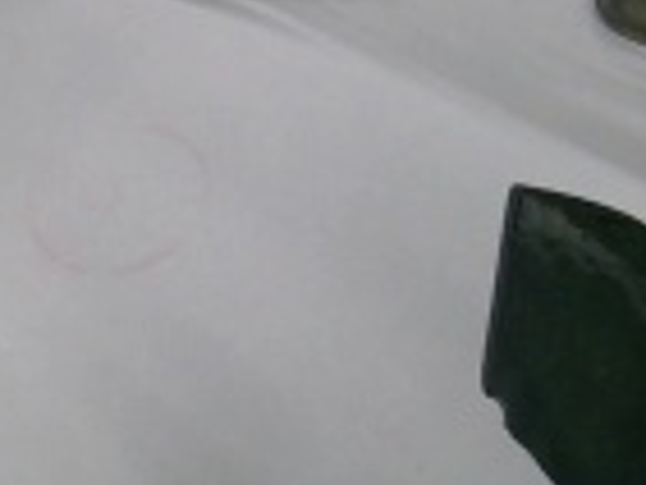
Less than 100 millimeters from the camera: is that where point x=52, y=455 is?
No
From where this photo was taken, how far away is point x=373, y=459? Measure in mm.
About 170 millimeters
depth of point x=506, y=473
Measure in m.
About 0.168 meters
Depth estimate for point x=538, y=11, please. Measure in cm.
About 22.5 centimeters
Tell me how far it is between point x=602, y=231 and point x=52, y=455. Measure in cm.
About 11.5 centimeters
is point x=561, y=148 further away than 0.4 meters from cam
No
